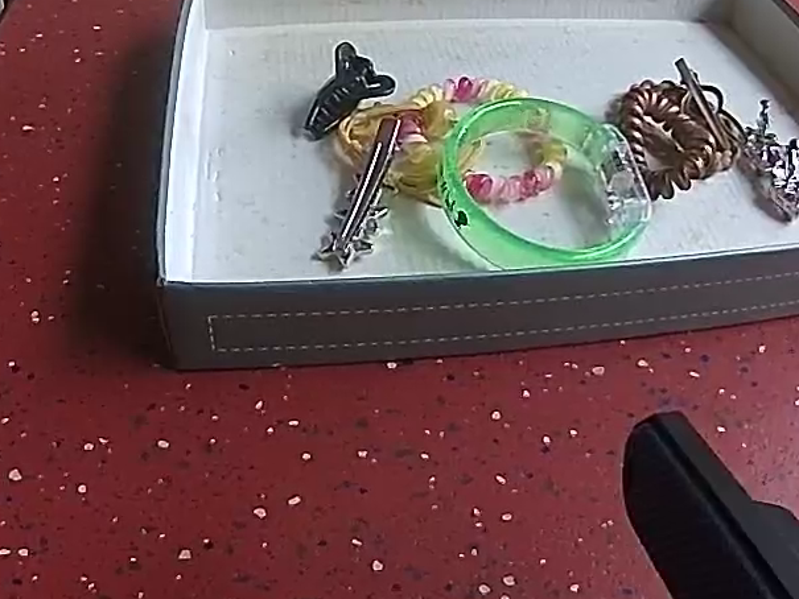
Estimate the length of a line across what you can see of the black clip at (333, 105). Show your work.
Real span ~ 3.8 cm
Opposite edges: (307, 136), (371, 61)
Span in the image = sqrt((371 - 307)**2 + (136 - 61)**2) = 99 px
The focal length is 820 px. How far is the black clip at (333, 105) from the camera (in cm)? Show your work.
Depth = focal length * real span / span in the image = 820 * 3.8 / 99 = 31.5 cm
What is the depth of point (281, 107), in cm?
33.2
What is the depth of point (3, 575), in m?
0.183
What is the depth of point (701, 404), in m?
0.213
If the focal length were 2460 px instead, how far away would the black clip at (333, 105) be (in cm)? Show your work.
Depth = focal length * real span / span in the image = 2460 * 3.8 / 99 = 94.4 cm
